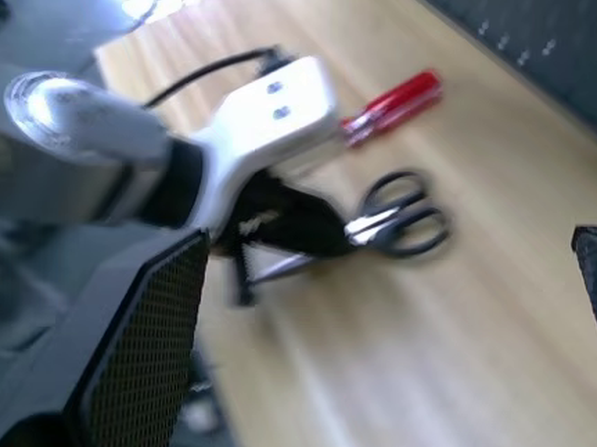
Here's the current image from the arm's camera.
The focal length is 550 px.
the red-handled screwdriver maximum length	83 mm
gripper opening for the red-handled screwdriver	25 mm
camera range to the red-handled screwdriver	415 mm
